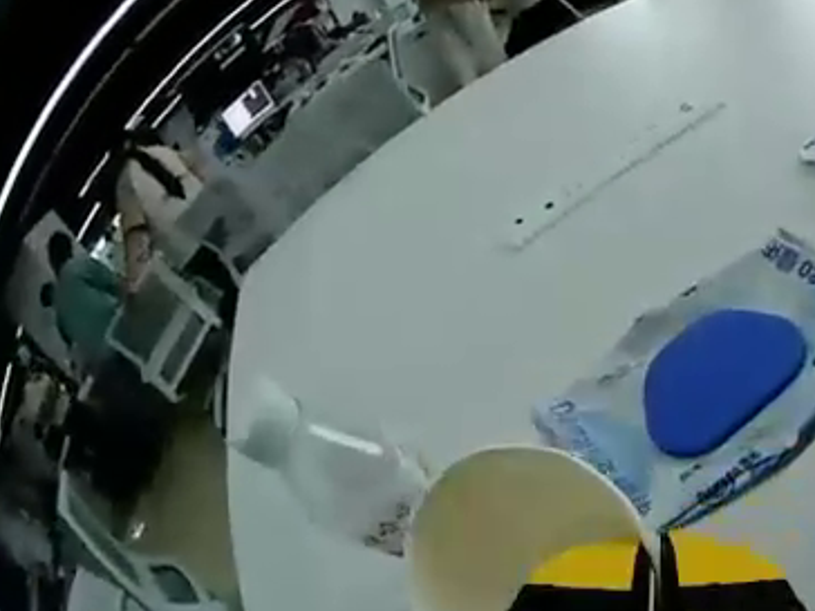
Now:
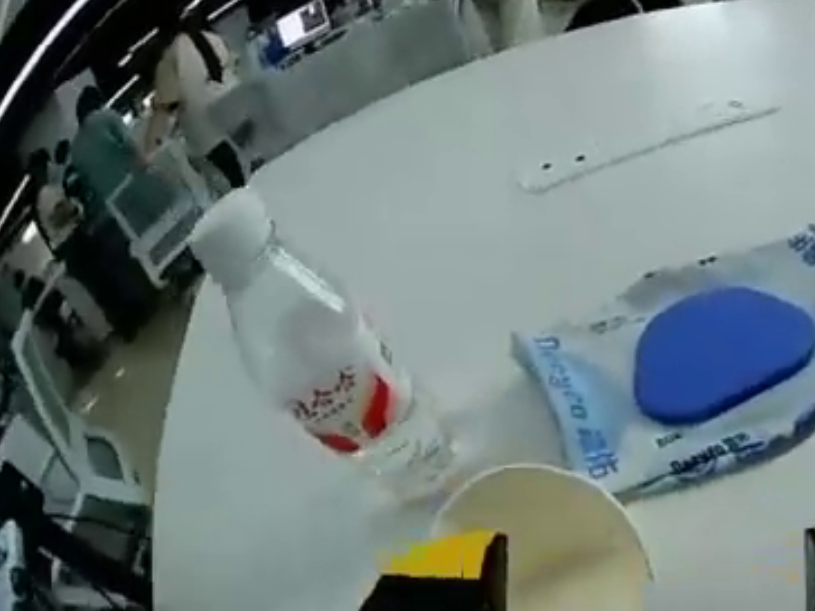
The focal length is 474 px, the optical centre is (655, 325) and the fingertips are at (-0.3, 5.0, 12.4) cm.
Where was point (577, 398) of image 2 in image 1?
[601, 453]
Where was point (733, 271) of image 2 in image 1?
[715, 296]
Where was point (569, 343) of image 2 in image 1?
[582, 403]
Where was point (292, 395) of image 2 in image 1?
[362, 532]
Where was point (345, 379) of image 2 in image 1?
[403, 508]
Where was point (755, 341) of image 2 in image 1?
[749, 360]
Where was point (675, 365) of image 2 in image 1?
[682, 402]
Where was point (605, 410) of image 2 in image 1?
[629, 458]
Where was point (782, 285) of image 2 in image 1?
[763, 298]
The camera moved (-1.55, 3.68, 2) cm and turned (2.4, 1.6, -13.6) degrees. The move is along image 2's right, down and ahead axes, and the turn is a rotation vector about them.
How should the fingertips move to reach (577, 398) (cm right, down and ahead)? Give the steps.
In image 1: (601, 453)
Lens distortion: small
Without the rotation = (601, 453) rotated by (-2.4, -1.6, 13.6) degrees = (555, 457)
Disparity in y = 457 − 398 = 59 px
Pixels from centre = 457 − 325 = 132 px
Depth = (focal length × move down − pixels from centre × move ahead) / disparity = (474 × 3.68 − 132 × 2) / 59 = (1744.32 − 264) / 59 = 1480.32 / 59 = 25.1 cm
Right of the camera ≈ -4.3 cm
Down from the camera ≈ 3.9 cm
From the fingertips = (right, down, depth) − fingertips = (-4.3, 3.9, 25.1) − (-0.3, 5.0, 12.4) = (-4.0, -1.1, 12.7) cm
Between the fingers? no
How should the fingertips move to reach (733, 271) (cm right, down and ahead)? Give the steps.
In image 1: (715, 296)
Lens distortion: small
Without the rotation = (715, 296) rotated by (-2.4, -1.6, 13.6) degrees = (704, 329)
Disparity in y = 329 − 271 = 58 px
Pixels from centre = 329 − 325 = 4 px
Depth = (focal length × move down − pixels from centre × move ahead) / disparity = (474 × 3.68 − 4 × 2) / 58 = (1744.32 − 8) / 58 = 1736.32 / 58 = 29.9 cm
Right of the camera = (x − centre x) × depth / focal length = (733 − 655) × 29.9 / 474 = 4.9 cm
Down from the camera = (y − centre y) × depth / focal length = (271 − 325) × 29.9 / 474 = -3.4 cm
From the fingertips = (right, down, depth) − fingertips = (4.9, -3.4, 29.9) − (-0.3, 5.0, 12.4) = (5.2, -8.4, 17.5) cm
Between the fingers? no
